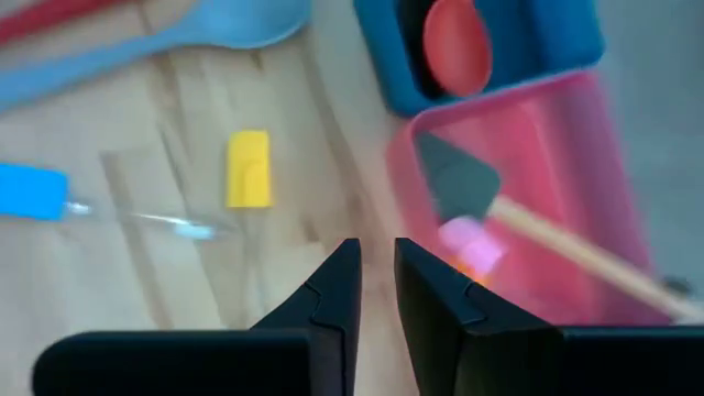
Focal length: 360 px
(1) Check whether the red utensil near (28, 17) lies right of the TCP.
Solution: No.
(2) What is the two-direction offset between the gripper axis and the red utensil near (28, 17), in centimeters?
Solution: 21.9 centimeters to the left, 8.3 centimeters up.
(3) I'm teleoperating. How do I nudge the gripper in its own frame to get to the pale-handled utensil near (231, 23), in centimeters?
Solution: 9.9 centimeters to the left, 8.2 centimeters up, 19.7 centimeters forward.
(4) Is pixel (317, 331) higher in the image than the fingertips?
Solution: No.
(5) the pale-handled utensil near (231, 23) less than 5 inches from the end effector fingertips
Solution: No.
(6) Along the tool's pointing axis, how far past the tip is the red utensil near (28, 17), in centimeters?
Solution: 15.9 centimeters.
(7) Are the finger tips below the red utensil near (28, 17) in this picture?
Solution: Yes.
